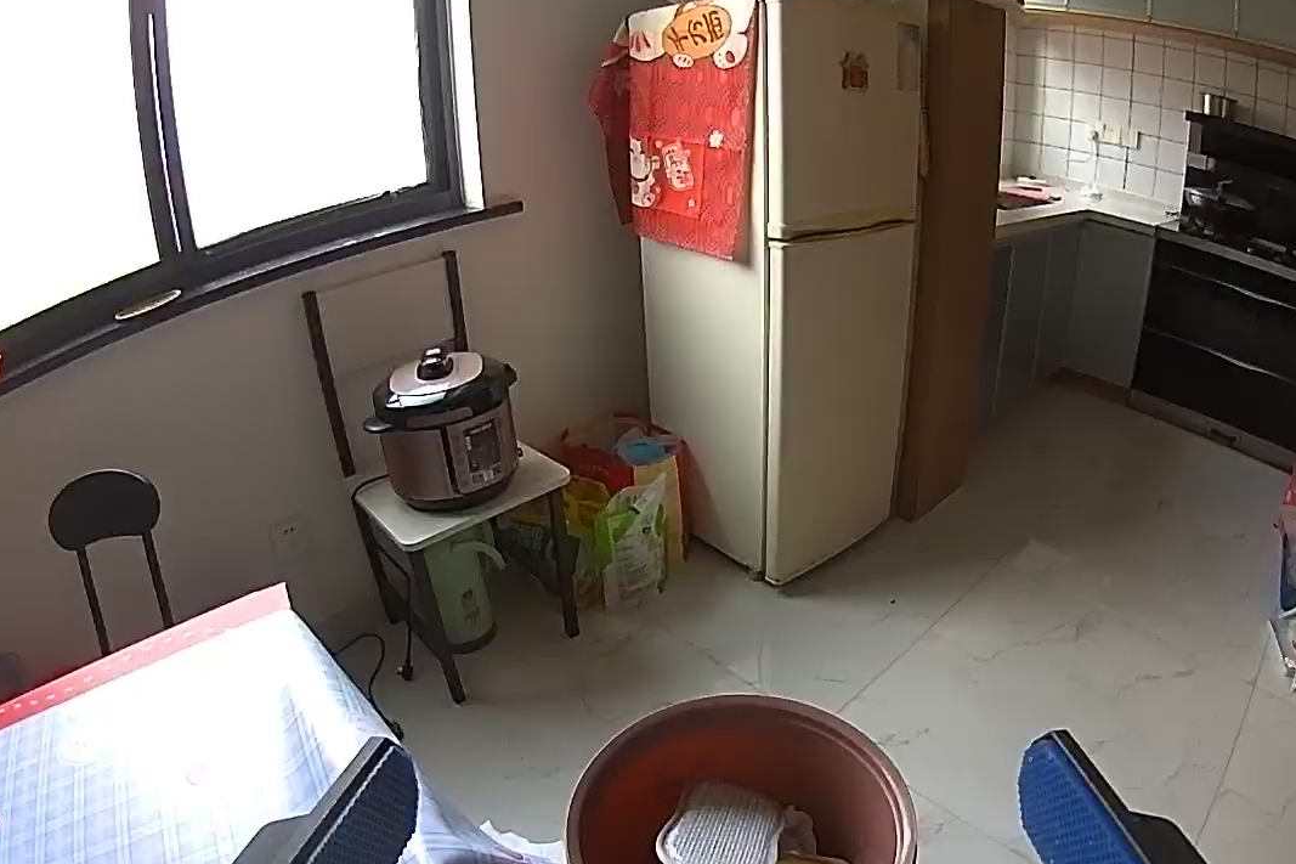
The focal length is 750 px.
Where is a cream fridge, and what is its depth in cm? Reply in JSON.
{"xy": [779, 350], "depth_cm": 152.2}
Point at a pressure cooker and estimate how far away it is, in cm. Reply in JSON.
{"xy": [442, 411], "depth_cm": 128.0}
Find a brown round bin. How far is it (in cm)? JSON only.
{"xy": [786, 750], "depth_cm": 62.3}
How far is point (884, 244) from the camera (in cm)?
159.5
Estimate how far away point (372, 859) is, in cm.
9.3
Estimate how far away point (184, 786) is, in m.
0.49
